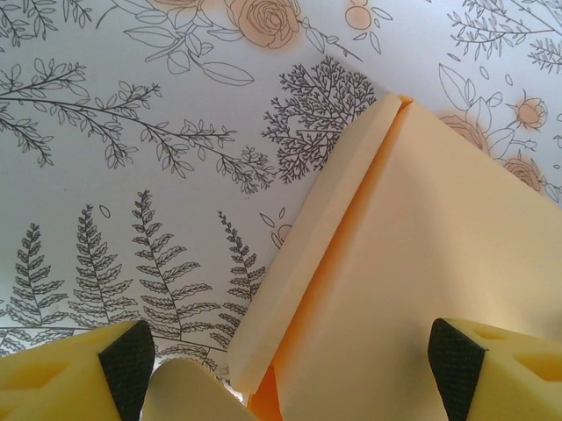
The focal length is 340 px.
- Is the target, the paper box at 421,246, left or right of where the fingers are?
- Right, no doubt.
- How big a vertical shift, in the gripper's own frame, aims the gripper at the paper box at 421,246?
- Target offset 1.7 centimetres up.
- Give the along-axis distance from the fingertip plane to the paper box at 421,246.
- Estimated 1.9 centimetres.
